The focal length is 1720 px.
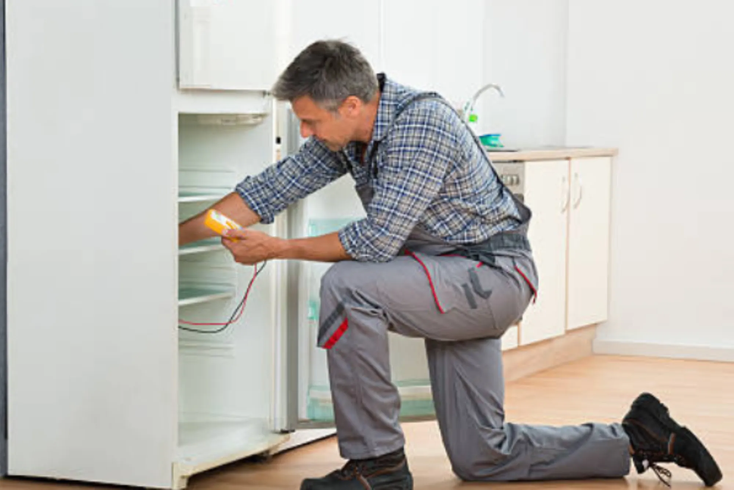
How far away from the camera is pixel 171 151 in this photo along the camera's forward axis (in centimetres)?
388

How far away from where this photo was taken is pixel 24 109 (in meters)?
4.09

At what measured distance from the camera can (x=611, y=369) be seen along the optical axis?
265 inches

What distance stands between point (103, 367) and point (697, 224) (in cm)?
365

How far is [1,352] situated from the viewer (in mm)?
4194

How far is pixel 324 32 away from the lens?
16.3 feet

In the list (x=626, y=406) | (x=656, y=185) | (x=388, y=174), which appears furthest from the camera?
(x=656, y=185)

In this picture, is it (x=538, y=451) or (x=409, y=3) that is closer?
(x=538, y=451)

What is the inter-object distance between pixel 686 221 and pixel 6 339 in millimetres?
3676

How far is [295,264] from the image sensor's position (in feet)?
14.5

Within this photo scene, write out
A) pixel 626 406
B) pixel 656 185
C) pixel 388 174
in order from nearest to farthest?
pixel 388 174, pixel 626 406, pixel 656 185

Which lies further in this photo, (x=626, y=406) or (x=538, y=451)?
(x=626, y=406)

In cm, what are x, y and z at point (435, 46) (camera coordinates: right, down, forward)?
(26, -75, 654)

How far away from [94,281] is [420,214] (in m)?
0.79

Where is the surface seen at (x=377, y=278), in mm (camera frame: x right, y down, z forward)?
(24, 75, 3879)

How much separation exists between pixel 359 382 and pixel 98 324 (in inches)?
25.9

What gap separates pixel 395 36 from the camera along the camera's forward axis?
19.7ft

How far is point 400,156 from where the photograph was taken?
3.82 m

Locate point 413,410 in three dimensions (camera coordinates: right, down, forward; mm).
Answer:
(122, 431, 4495)

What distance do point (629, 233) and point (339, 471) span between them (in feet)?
11.7

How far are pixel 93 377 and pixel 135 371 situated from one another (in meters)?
0.13

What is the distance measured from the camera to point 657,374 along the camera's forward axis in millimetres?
6547
